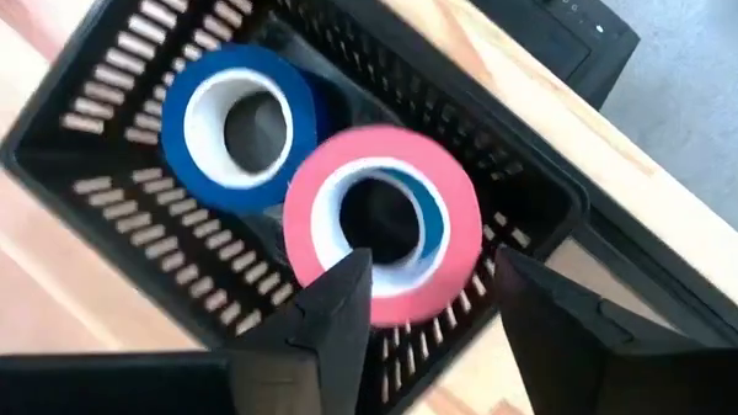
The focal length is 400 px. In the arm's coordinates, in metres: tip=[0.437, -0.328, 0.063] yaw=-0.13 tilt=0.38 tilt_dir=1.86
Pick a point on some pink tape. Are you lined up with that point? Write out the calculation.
Pink tape: pixel (381, 225)
Spot straight below the gripper: (440, 257)
Offset right in the picture ≈ -0.028 m
Offset up in the picture ≈ 0.004 m
Picture right, in the arm's axes = (cos(yaw), sin(yaw)) = (cos(-0.13), sin(-0.13)) = (0.992, -0.130)
Picture up, in the arm's axes = (-sin(yaw), cos(yaw)) = (0.130, 0.992)
Move = offset right × picture right + offset up × picture up = -0.028 × (0.992, -0.130) + 0.004 × (0.130, 0.992) = (-0.027, 0.008) m
New position = tip + move = (0.437, -0.328) + (-0.027, 0.008) = (0.410, -0.320) m
Distance to move = √((-0.027)² + 0.008²) = 0.028 m
Lined up (within 0.02 m)? 0.028 ≥ 0.02, so no
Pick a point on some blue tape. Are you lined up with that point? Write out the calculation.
Blue tape: pixel (240, 122)
Spot straight below the gripper: (440, 257)
Offset right in the picture ≈ -0.091 m
Offset up in the picture ≈ 0.049 m
Picture right, in the arm's axes = (cos(yaw), sin(yaw)) = (cos(-0.13), sin(-0.13)) = (0.992, -0.130)
Picture up, in the arm's axes = (-sin(yaw), cos(yaw)) = (0.130, 0.992)
Move = offset right × picture right + offset up × picture up = -0.091 × (0.992, -0.130) + 0.049 × (0.130, 0.992) = (-0.084, 0.060) m
New position = tip + move = (0.437, -0.328) + (-0.084, 0.060) = (0.353, -0.268) m
Distance to move = √((-0.084)² + 0.060²) = 0.103 m
Lined up (within 0.02 m)? 0.103 ≥ 0.02, so no
